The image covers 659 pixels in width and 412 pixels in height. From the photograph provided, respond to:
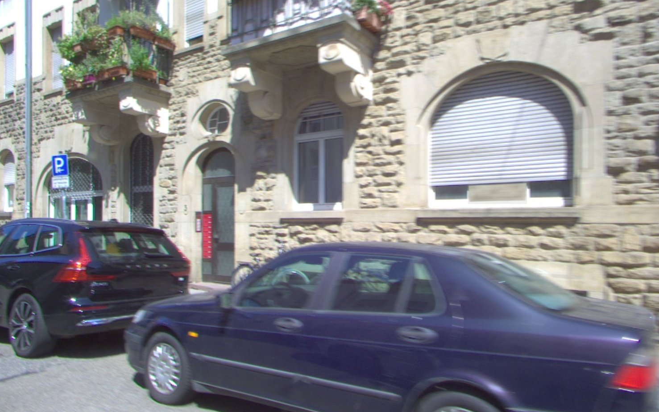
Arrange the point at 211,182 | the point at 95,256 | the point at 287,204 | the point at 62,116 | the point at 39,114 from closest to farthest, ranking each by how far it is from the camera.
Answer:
1. the point at 95,256
2. the point at 287,204
3. the point at 211,182
4. the point at 62,116
5. the point at 39,114

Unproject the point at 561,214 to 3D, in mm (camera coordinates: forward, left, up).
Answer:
(5722, -3156, -108)

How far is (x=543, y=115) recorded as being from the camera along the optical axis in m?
6.24

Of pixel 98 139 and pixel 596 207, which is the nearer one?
pixel 596 207

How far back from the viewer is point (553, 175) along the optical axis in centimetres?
612

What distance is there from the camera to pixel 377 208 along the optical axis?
750 cm

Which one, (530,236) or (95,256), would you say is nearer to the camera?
(95,256)

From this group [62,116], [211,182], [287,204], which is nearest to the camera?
[287,204]

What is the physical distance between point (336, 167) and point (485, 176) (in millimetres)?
3100

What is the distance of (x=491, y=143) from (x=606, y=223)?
1.98 metres

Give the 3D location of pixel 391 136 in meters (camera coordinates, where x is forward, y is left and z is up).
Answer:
(7.37, -1.05, 1.13)

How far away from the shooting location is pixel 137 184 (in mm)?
12049

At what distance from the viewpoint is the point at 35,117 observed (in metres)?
14.9

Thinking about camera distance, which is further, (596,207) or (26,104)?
(26,104)

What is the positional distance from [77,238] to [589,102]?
6.78 m

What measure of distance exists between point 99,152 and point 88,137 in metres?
0.71

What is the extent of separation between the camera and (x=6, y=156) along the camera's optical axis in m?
16.3

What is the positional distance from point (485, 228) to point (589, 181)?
151cm

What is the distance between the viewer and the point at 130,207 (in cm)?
1209

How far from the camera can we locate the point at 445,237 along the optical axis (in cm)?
675

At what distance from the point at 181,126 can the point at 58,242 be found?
5.60 meters

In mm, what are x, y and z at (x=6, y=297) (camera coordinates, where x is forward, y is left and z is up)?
(5724, 4000, -1102)

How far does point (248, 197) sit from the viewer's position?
929 centimetres
